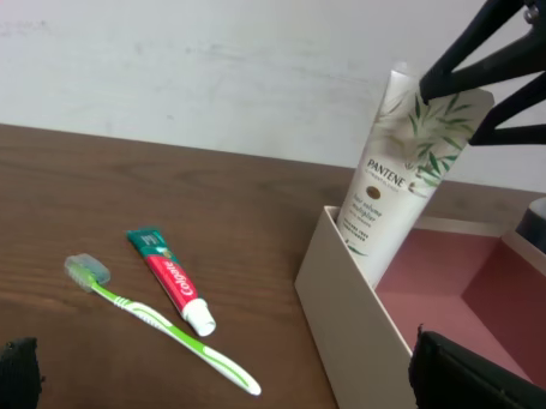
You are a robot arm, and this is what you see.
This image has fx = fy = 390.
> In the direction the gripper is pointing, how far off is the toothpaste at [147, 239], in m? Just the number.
0.257
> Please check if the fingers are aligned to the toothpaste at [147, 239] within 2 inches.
no
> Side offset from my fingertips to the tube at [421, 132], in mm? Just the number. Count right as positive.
+128
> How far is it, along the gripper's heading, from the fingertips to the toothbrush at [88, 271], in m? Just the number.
0.201
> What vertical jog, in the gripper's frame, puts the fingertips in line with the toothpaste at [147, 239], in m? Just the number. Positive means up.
-0.113
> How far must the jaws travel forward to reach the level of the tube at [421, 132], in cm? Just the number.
17.1
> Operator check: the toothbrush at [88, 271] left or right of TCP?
left
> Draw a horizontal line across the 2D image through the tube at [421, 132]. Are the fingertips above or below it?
below
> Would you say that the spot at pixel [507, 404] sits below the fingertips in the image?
yes
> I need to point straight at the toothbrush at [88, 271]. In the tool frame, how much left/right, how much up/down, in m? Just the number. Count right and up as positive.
-0.108, -0.112
